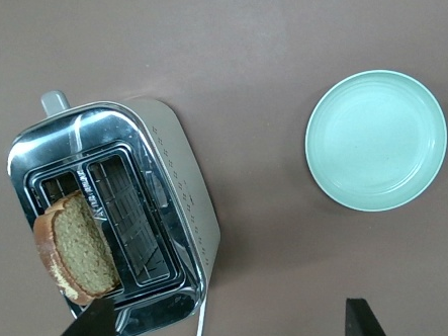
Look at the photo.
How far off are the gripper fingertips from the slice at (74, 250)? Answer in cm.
27.2 cm

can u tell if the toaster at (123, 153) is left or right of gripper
left

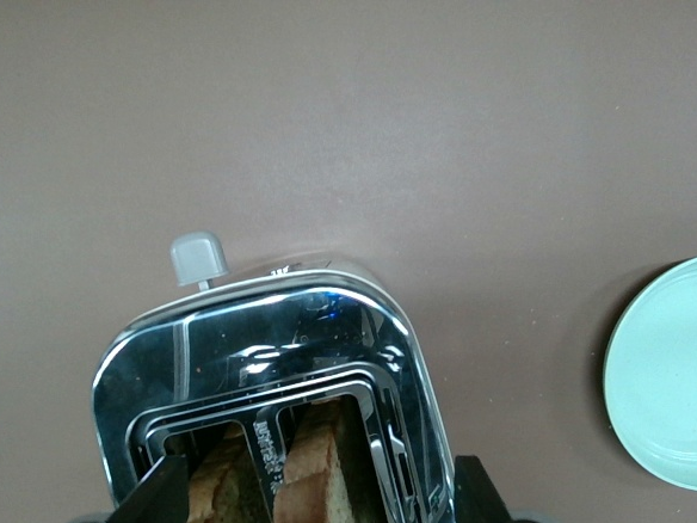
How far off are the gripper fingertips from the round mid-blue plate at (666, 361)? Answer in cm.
35.1 cm

